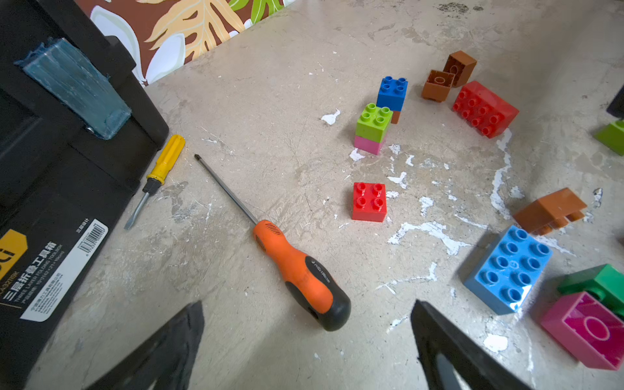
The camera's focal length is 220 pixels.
The distance from the fingertips to the black toolbox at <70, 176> is 24.8 cm.
Laterally, the red cube at <369, 194> lies away from the gripper tips by 6.0 cm right.
For alignment with the blue cube at <501, 280>, the direction of travel is right.
The remaining forward travel before the fingers are even with the red cube at <369, 194> is 13.3 cm.
